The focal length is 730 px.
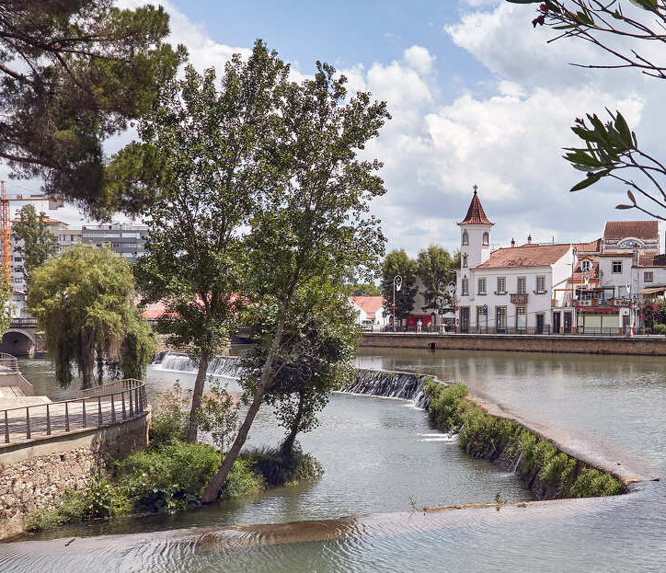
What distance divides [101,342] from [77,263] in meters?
3.06

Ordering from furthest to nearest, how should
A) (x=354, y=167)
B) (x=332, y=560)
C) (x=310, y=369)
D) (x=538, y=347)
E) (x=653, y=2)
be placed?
(x=538, y=347) → (x=310, y=369) → (x=354, y=167) → (x=332, y=560) → (x=653, y=2)

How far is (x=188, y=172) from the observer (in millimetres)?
16149

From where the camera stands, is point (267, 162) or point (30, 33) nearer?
point (30, 33)

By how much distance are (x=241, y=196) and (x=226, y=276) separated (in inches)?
71.1

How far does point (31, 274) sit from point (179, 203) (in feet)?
44.3

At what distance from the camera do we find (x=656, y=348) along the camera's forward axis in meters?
47.0

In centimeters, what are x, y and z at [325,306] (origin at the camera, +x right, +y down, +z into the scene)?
(-17, 45, 1632)

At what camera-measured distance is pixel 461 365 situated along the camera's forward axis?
1748 inches

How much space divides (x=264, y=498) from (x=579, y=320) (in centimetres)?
5003

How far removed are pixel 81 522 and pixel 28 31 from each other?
8.95m

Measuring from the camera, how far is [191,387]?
37.3m

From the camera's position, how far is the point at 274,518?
14719mm

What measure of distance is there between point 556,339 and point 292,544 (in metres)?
44.1

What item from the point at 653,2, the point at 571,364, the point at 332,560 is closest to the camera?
the point at 653,2

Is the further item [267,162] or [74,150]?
[267,162]

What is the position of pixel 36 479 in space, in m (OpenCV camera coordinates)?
(-5.39, 3.51, 13.71)

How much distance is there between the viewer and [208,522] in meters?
14.4

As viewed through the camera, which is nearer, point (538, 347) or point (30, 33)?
point (30, 33)

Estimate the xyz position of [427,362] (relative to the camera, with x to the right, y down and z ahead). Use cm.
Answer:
(608, 490, 4710)

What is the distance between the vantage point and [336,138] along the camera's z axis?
49.7 feet

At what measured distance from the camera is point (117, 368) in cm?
2733

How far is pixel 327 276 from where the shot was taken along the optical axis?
15.7 m
